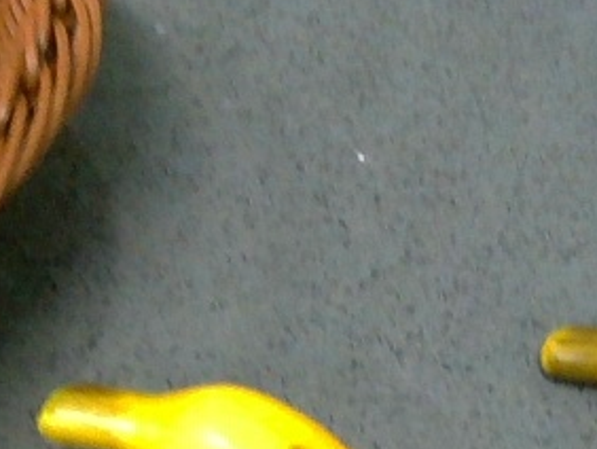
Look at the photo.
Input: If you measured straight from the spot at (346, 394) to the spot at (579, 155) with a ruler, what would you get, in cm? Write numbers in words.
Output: Fourteen centimetres.
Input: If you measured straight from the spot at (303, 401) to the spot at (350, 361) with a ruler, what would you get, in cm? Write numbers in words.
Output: Two centimetres.
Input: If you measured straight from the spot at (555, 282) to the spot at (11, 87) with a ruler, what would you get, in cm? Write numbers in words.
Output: Eighteen centimetres.
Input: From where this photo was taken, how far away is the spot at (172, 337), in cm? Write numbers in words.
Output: Twenty-five centimetres.
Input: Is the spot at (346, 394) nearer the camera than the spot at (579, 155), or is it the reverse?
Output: The spot at (346, 394).
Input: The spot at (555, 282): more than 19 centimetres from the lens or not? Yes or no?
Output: Yes.
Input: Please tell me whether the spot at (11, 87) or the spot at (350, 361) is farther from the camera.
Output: The spot at (350, 361).
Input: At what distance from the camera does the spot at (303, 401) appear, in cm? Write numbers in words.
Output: Twenty-four centimetres.
